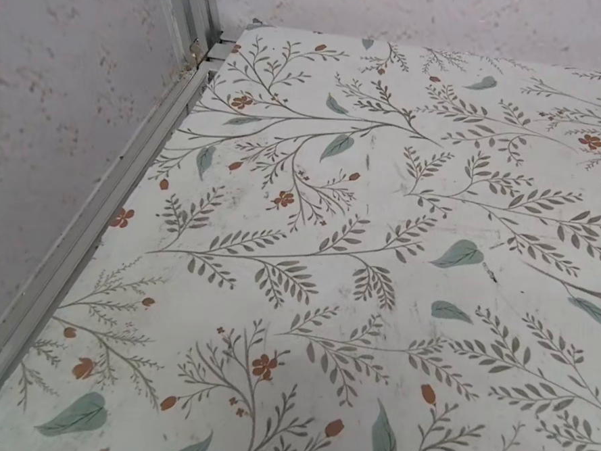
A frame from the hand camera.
Prompt: Point [483, 95] to point [533, 149], how far in mm? No need to be exact. Reply in plain English.
Response: Point [483, 95] and point [533, 149] are 65 mm apart.

Prompt: What's the length of the vector from point [447, 135] to point [139, 364] in mm? No need to be exact. Reply in plain English.
Response: The actual distance between point [447, 135] and point [139, 364] is close to 255 mm.

Prompt: Tell me how far into the scene point [483, 95] sits, measured from the camera. Give it in mm. No need to be exact. Reply in plain English.
Response: Point [483, 95] has a depth from the camera of 369 mm.

Prompt: nearer the camera? point [139, 364] or point [533, 149]
Reply in plain English.
Response: Between point [139, 364] and point [533, 149], the one more in the foreground is point [139, 364].

